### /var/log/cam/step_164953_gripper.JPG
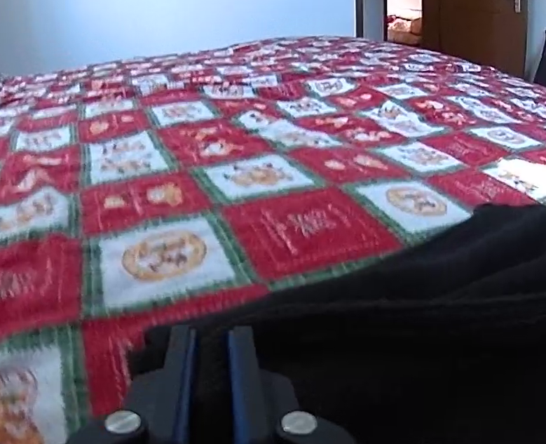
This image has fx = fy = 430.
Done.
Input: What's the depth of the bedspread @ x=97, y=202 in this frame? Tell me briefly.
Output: Looks like 318 millimeters.
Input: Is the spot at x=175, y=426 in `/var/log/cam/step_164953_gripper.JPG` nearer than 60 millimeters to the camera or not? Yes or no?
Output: No.
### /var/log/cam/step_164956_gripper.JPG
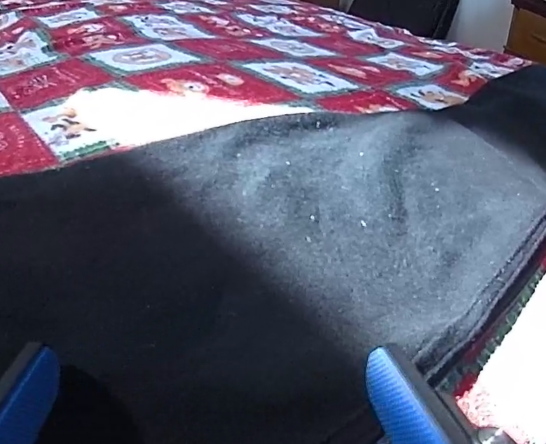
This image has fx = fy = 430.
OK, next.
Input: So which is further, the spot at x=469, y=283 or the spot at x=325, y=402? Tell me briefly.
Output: Looks like the spot at x=469, y=283.
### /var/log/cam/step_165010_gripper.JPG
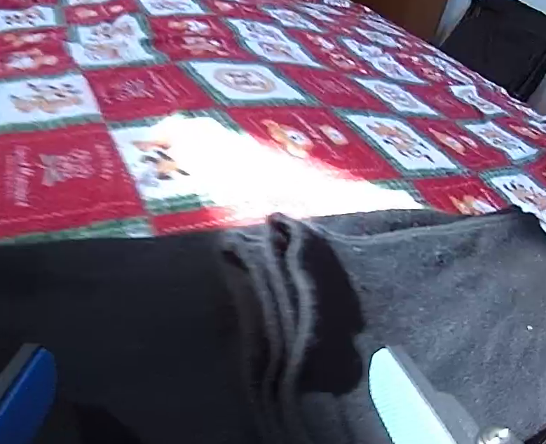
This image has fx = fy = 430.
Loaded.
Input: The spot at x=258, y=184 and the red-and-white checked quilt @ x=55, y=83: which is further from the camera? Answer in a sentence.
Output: The more distant is the red-and-white checked quilt @ x=55, y=83.
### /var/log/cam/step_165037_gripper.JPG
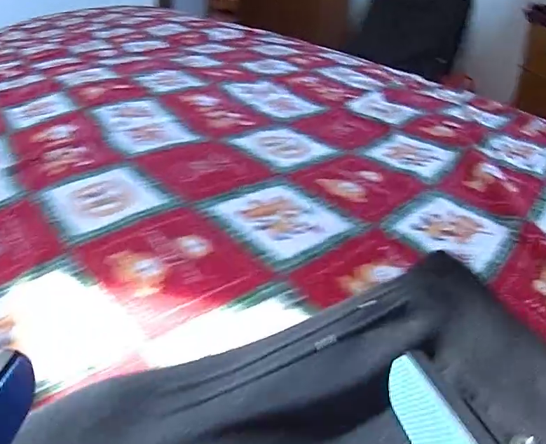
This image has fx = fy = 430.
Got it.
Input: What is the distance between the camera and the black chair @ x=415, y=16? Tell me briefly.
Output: Around 1987 millimeters.
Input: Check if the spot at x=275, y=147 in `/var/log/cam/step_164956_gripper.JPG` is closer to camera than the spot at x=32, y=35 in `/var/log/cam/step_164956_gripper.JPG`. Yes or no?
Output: Yes.
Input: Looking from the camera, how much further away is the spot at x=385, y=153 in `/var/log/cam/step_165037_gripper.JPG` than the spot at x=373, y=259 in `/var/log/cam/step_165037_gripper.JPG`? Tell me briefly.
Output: Looks like 149 millimeters.
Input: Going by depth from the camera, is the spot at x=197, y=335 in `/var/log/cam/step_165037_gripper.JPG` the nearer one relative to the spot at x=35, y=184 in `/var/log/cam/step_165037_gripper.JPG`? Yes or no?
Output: Yes.
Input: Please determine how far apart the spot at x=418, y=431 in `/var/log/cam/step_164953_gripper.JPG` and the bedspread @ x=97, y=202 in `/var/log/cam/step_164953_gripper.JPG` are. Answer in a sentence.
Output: The distance is about 280 millimeters.
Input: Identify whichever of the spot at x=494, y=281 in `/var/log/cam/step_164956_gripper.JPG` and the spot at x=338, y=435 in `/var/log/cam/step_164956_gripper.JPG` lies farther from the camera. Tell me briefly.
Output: Farther: the spot at x=494, y=281 in `/var/log/cam/step_164956_gripper.JPG`
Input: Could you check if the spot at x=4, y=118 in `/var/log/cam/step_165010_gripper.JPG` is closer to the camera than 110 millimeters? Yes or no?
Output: No.
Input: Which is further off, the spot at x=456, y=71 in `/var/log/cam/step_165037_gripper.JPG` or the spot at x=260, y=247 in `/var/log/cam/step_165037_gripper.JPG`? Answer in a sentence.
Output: The spot at x=456, y=71 in `/var/log/cam/step_165037_gripper.JPG` sits farther back.
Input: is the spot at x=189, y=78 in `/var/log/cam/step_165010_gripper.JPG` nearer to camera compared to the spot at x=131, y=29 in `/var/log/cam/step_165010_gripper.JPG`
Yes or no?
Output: Yes.
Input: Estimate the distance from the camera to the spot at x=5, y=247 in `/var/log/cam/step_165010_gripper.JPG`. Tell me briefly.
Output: 130 millimeters or so.
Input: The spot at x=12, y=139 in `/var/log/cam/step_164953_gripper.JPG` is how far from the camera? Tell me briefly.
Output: 489 millimeters from the camera.
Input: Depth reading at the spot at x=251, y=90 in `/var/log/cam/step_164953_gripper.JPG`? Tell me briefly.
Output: Estimated at 692 millimeters.
